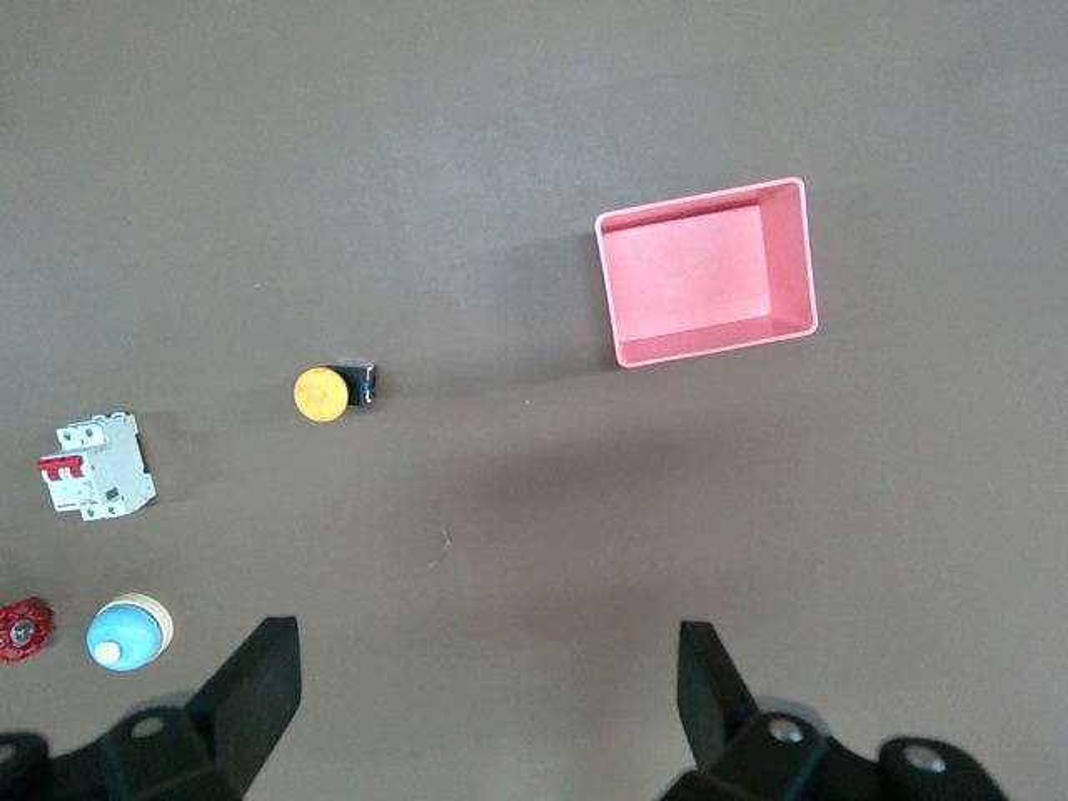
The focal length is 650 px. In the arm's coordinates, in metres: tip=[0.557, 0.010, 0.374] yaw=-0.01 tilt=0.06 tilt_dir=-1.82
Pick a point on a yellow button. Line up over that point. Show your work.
Yellow button: pixel (321, 392)
Where the gripper would land: (527, 394)
Gap right in the image: about -0.143 m
Gap up in the image: about 0.016 m
Image right, in the arm's axes = (cos(yaw), sin(yaw)) = (cos(-0.01), sin(-0.01)) = (1.000, -0.010)
Image up, in the arm's axes = (-sin(yaw), cos(yaw)) = (0.010, 1.000)
Move = gap right * image right + gap up * image up = -0.143 * (1.000, -0.010) + 0.016 * (0.010, 1.000) = (-0.143, 0.017) m
Goal = tip + move = (0.557, 0.010) + (-0.143, 0.017) = (0.414, 0.027) m
Distance to move = sqrt((-0.143)^2 + 0.017^2) = 0.144 m
Lined up to begin with (within 0.02 m)? 0.144 >= 0.02, so no
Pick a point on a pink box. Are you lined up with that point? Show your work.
Pink box: pixel (706, 271)
Where the gripper would land: (527, 394)
Gap right in the image: about 0.144 m
Gap up in the image: about 0.098 m
Image right, in the arm's axes = (cos(yaw), sin(yaw)) = (cos(-0.01), sin(-0.01)) = (1.000, -0.010)
Image up, in the arm's axes = (-sin(yaw), cos(yaw)) = (0.010, 1.000)
Move = gap right * image right + gap up * image up = 0.144 * (1.000, -0.010) + 0.098 * (0.010, 1.000) = (0.145, 0.097) m
Goal = tip + move = (0.557, 0.010) + (0.145, 0.097) = (0.702, 0.107) m
Distance to move = sqrt(0.145^2 + 0.097^2) = 0.174 m
Lined up (within 0.02 m)? 0.174 >= 0.02, so no
